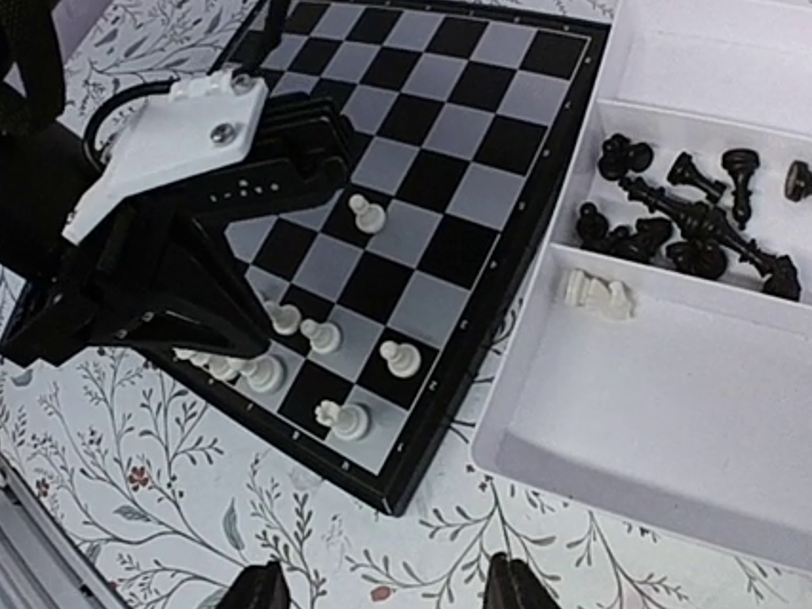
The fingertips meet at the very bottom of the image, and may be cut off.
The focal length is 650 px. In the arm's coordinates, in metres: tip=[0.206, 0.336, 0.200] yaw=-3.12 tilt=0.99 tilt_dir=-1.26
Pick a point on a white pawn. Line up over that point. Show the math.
White pawn: pixel (347, 423)
Where the gripper would land: (562, 569)
Offset right in the picture ≈ -0.085 m
Offset up in the picture ≈ 0.071 m
Picture right, in the arm's axes = (cos(yaw), sin(yaw)) = (cos(-3.12), sin(-3.12)) = (-1.000, -0.022)
Picture up, in the arm's axes = (-sin(yaw), cos(yaw)) = (0.022, -1.000)
Move = offset right × picture right + offset up × picture up = -0.085 × (-1.000, -0.022) + 0.071 × (0.022, -1.000) = (0.087, -0.069) m
Goal = tip + move = (0.206, 0.336) + (0.087, -0.069) = (0.293, 0.267) m
Distance to move = √(0.087² + (-0.069)²) = 0.111 m
Already lined up (within 0.02 m)? 0.111 ≥ 0.02, so no
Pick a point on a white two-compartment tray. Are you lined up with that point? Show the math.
White two-compartment tray: pixel (799, 434)
Where the gripper would land: (562, 569)
Offset right in the picture ≈ 0.109 m
Offset up in the picture ≈ 0.040 m
Picture right, in the arm's axes = (cos(yaw), sin(yaw)) = (cos(-3.12), sin(-3.12)) = (-1.000, -0.022)
Picture up, in the arm's axes = (-sin(yaw), cos(yaw)) = (0.022, -1.000)
Move = offset right × picture right + offset up × picture up = 0.109 × (-1.000, -0.022) + 0.040 × (0.022, -1.000) = (-0.108, -0.042) m
Goal = tip + move = (0.206, 0.336) + (-0.108, -0.042) = (0.098, 0.294) m
Distance to move = √((-0.108)² + (-0.042)²) = 0.116 m
Lined up (within 0.02 m)? 0.116 ≥ 0.02, so no
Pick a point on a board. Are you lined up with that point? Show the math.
Board: pixel (461, 99)
Where the gripper would land: (562, 569)
Offset right in the picture ≈ -0.021 m
Offset up in the picture ≈ 0.243 m
Picture right, in the arm's axes = (cos(yaw), sin(yaw)) = (cos(-3.12), sin(-3.12)) = (-1.000, -0.022)
Picture up, in the arm's axes = (-sin(yaw), cos(yaw)) = (0.022, -1.000)
Move = offset right × picture right + offset up × picture up = -0.021 × (-1.000, -0.022) + 0.243 × (0.022, -1.000) = (0.026, -0.243) m
Goal = tip + move = (0.206, 0.336) + (0.026, -0.243) = (0.232, 0.093) m
Distance to move = √(0.026² + (-0.243)²) = 0.244 m
Lined up (within 0.02 m)? 0.244 ≥ 0.02, so no
